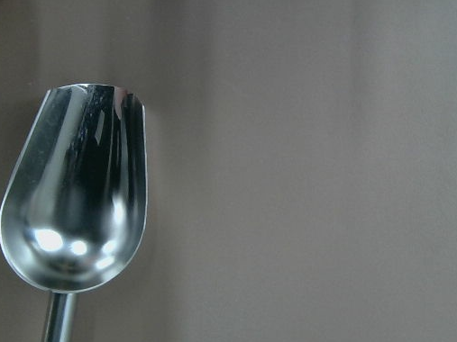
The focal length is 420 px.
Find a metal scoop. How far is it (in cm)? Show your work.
Position in the image: (73, 209)
Endpoints: (1, 207), (134, 252)
Apparent size = √((134 - 1)² + (252 - 207)²) = 140 px
Actual size ≈ 9.6 cm
Distance from the camera = focal length · actual size / apparent size = 420 · 9.6 / 140 = 28.8 cm
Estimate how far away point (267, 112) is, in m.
0.324
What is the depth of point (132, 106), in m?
0.309
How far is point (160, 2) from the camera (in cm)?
31.7
